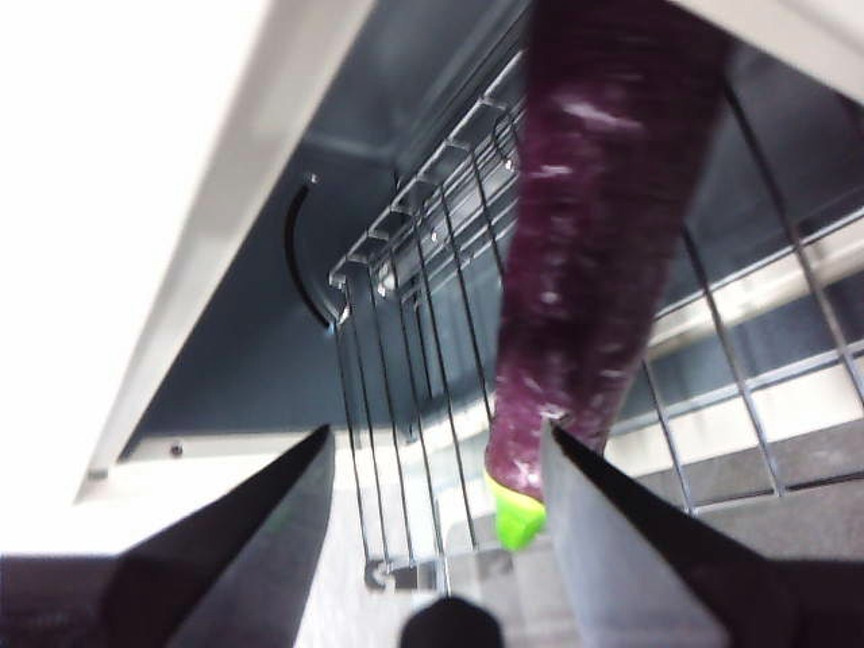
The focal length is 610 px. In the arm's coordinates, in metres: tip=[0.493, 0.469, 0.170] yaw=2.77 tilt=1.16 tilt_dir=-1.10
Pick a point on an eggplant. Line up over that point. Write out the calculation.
Eggplant: pixel (594, 243)
Spot straight below the gripper: (586, 450)
Gap right in the picture: about 0.025 m
Gap up in the picture: about 0.044 m
Picture right, in the arm's axes = (cos(yaw), sin(yaw)) = (cos(2.77), sin(2.77)) = (-0.932, 0.363)
Picture up, in the arm's axes = (-sin(yaw), cos(yaw)) = (-0.363, -0.932)
Move = gap right * picture right + gap up * picture up = 0.025 * (-0.932, 0.363) + 0.044 * (-0.363, -0.932) = (-0.039, -0.032) m
Goal = tip + move = (0.493, 0.469) + (-0.039, -0.032) = (0.454, 0.437) m
Distance to move = sqrt((-0.039)^2 + (-0.032)^2) = 0.050 m
Lined up already (within 0.02 m)? 0.050 >= 0.02, so no
